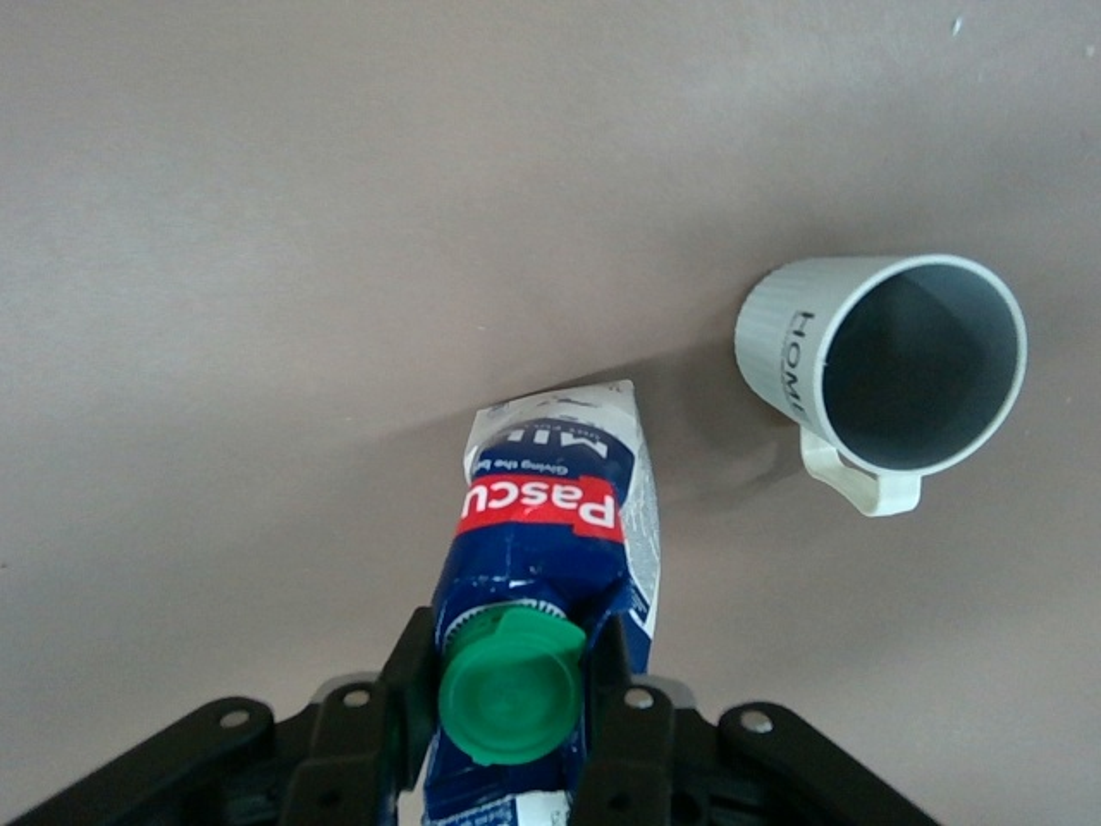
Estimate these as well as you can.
Query: Grasp planning: width of the green cap?
Result: about 2.8cm
Query: i need the depth for the green cap
Result: about 13.4cm
